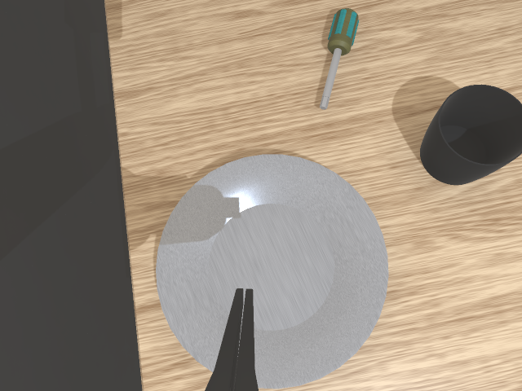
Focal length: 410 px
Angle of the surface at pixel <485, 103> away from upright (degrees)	3
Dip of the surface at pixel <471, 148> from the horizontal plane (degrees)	0
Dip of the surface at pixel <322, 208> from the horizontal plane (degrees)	23
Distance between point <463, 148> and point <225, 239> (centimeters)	22
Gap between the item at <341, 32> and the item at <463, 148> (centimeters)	8
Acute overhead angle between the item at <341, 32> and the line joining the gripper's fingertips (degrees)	76
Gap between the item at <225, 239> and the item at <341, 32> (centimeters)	5
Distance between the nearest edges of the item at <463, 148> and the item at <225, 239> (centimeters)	6
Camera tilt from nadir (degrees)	17
